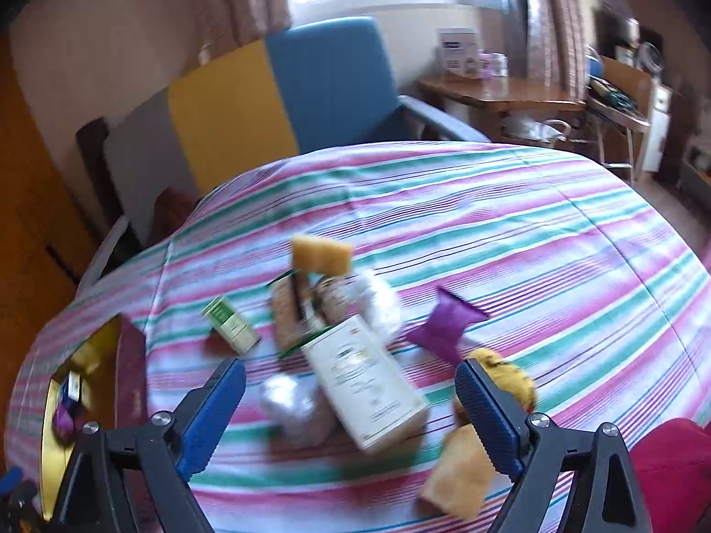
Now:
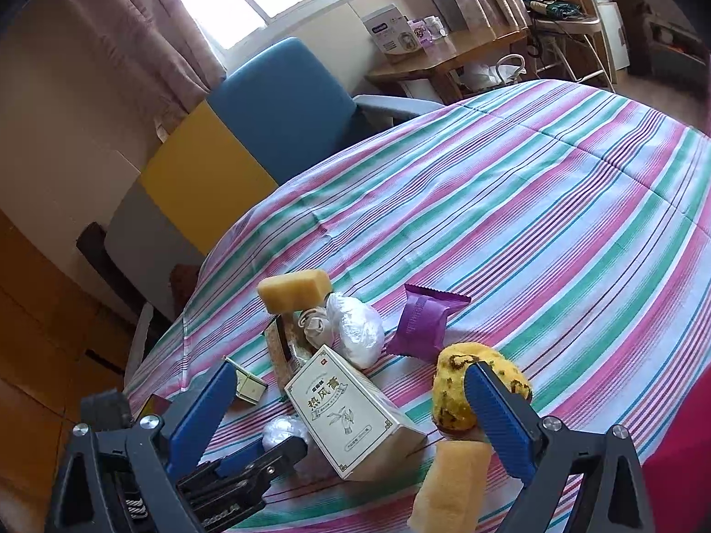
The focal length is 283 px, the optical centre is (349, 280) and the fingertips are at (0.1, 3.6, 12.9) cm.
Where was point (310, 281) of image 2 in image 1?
[344, 251]
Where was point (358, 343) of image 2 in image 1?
[383, 324]
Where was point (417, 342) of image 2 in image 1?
[439, 338]
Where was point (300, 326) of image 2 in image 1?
[316, 290]
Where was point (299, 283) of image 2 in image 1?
[333, 250]
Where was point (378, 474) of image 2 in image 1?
[379, 450]
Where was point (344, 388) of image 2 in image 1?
[374, 362]
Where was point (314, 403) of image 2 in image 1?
[337, 369]
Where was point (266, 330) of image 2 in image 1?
[275, 282]
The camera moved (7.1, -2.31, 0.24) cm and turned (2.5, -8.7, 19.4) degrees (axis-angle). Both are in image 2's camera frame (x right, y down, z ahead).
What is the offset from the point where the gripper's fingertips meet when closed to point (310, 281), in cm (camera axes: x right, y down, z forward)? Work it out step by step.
Same point in image 1: (344, 251)
Lens distortion: small
Corrected for the turn = (344, 251) rotated by (-2.5, 8.7, -19.4) degrees = (379, 259)
Shift in x = 379 − 310 = 69 px
Pixels from centre = 379 − 349 = 30 px
Depth = (focal length × move right − pixels from centre × move ahead) ÷ shift = (283 × 7.1 − 30 × 0.24) ÷ 69 = (2009.3 − 7.2) ÷ 69 = 2002.1 ÷ 69 = 29.0 cm
Right of the camera = (x − centre x) × depth ÷ focal length = (310 − 349) × 29.0 ÷ 283 = -4.0 cm
Down from the camera = (y − centre y) × depth ÷ focal length = (281 − 280) × 29.0 ÷ 283 = 0.1 cm
From the fingertips = (right, down, depth) − fingertips = (-4.0, 0.1, 29.0) − (0.1, 3.6, 12.9) = (-4.1, -3.5, 16.1) cm
Between the fingers? no
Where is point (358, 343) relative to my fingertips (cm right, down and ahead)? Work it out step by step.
Same point in image 1: (383, 324)
Lens distortion: small
Corrected for the turn = (383, 324) rotated by (-2.5, 8.7, -19.4) degrees = (443, 316)
Shift in x = 443 − 358 = 85 px
Pixels from centre = 443 − 349 = 94 px
Depth = (focal length × move right − pixels from centre × move ahead) ÷ shift = (283 × 7.1 − 94 × 0.24) ÷ 85 = (2009.3 − 22.56) ÷ 85 = 1986.74 ÷ 85 = 23.4 cm
Right of the camera ≈ 0.8 cm
Down from the camera ≈ 5.4 cm
From the fingertips = (right, down, depth) − fingertips = (0.8, 5.4, 23.4) − (0.1, 3.6, 12.9) = (0.7, 1.8, 10.5) cm
Between the fingers? no
